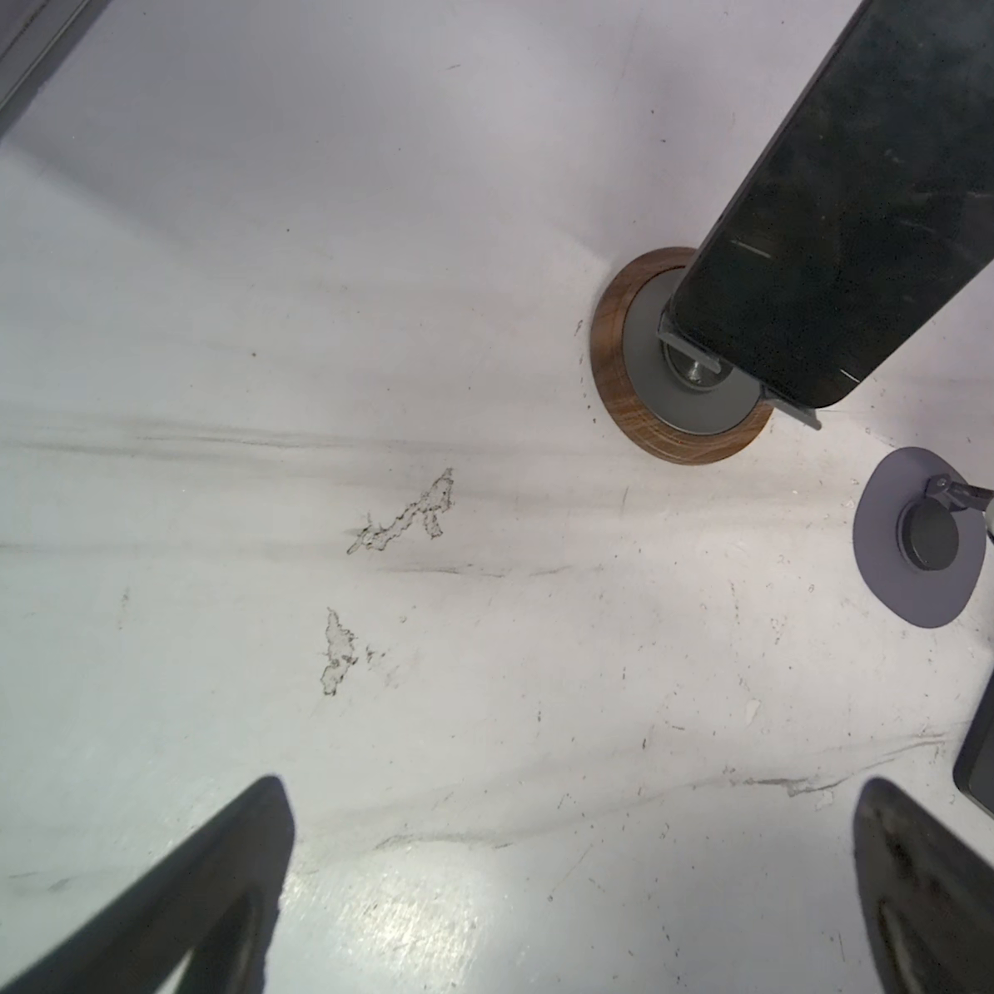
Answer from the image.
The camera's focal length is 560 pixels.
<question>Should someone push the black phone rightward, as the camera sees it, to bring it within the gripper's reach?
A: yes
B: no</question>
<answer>B</answer>
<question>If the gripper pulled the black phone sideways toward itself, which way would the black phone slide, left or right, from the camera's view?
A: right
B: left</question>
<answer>B</answer>
